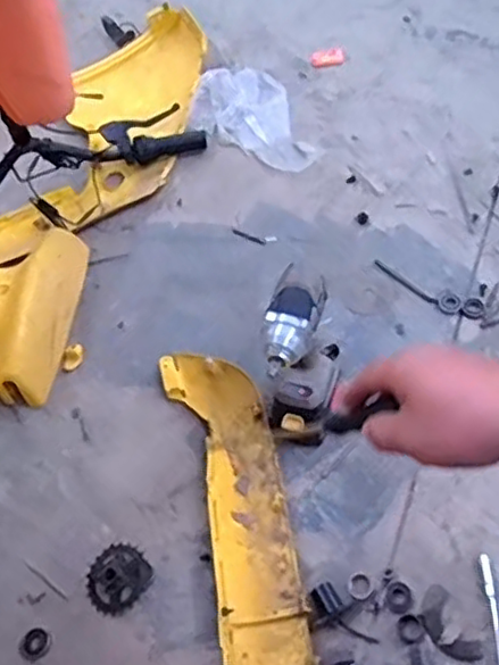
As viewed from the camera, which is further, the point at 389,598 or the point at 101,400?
the point at 101,400

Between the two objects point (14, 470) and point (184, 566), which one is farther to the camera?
point (14, 470)

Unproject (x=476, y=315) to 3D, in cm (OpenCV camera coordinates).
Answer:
(35.6, -2.7, 112.1)

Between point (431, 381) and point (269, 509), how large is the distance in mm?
592

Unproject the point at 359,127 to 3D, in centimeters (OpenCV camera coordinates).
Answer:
(21.8, -40.5, 140.8)

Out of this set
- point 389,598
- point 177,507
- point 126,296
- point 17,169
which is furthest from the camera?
point 17,169

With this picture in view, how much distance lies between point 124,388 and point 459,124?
0.824 metres

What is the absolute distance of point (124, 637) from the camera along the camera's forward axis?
0.939 meters

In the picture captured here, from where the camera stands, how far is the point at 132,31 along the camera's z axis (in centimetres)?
171.5

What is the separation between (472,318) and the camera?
112.0 cm

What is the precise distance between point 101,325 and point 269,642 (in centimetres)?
57.9

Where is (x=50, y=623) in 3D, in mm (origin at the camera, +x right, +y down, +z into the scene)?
(-256, 375, 964)

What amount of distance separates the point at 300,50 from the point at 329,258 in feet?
2.052

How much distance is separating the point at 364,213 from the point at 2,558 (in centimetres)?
79.0

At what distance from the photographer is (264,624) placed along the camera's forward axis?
0.887 meters

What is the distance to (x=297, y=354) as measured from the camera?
84.8 centimetres

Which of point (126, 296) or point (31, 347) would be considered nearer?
point (31, 347)

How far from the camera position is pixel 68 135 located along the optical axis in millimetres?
1470

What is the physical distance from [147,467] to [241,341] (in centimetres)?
23.7

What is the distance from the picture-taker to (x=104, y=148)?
141.4cm

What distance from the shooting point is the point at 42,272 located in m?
1.167

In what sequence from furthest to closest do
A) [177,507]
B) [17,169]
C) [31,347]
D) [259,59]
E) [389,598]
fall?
[259,59] > [17,169] > [31,347] > [177,507] > [389,598]

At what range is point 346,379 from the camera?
3.540 feet
